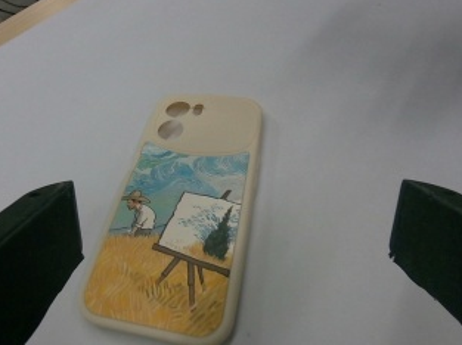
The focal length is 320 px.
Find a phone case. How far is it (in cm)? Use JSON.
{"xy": [160, 294], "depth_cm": 16.0}
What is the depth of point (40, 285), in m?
0.070
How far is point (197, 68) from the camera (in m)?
0.289
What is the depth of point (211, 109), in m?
0.240
